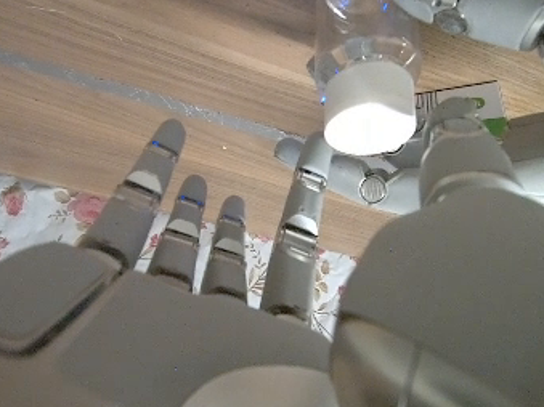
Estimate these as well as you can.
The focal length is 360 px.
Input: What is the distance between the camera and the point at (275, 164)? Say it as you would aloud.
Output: forty-three centimetres
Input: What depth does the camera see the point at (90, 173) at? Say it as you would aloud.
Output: forty-nine centimetres
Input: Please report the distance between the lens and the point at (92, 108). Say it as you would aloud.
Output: thirty-seven centimetres
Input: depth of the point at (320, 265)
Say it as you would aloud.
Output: sixty-four centimetres
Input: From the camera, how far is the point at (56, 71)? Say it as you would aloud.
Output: thirty-three centimetres
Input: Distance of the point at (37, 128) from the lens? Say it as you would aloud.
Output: forty-one centimetres
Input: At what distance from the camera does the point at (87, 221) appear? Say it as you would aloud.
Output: fifty-four centimetres
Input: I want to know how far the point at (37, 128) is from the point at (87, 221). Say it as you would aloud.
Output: seventeen centimetres
